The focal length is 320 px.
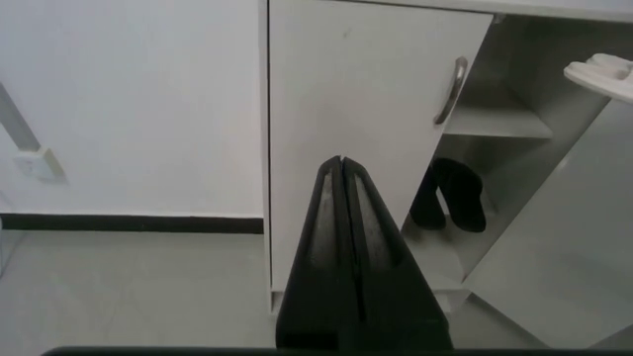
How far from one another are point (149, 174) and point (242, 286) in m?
0.38

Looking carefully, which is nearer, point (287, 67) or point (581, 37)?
point (287, 67)

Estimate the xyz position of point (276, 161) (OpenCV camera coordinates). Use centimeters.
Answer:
(-5.3, -2.8, 44.3)

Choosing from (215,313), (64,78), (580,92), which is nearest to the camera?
(580,92)

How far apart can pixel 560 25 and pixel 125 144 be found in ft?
2.94

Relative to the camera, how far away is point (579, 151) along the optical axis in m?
0.48

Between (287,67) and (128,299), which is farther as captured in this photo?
(128,299)

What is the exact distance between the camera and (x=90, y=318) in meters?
0.78

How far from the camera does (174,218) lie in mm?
912

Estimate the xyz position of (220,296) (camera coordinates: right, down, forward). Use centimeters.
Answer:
(-25.0, 30.0, 84.2)

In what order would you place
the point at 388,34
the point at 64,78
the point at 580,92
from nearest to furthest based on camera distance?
1. the point at 388,34
2. the point at 580,92
3. the point at 64,78

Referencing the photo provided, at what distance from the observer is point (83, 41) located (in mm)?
583

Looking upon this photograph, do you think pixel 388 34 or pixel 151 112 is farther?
pixel 151 112

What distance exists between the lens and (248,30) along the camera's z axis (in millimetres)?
584

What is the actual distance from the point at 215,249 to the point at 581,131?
866mm

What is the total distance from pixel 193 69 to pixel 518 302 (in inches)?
33.05

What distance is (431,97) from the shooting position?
398mm

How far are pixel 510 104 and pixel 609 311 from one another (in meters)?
0.42

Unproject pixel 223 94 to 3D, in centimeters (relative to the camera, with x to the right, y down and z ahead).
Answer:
(-19.2, -18.2, 66.9)

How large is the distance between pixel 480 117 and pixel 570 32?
19.1cm

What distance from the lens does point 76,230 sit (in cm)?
92.1

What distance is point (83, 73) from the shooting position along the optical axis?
624 mm

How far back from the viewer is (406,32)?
33.9 centimetres
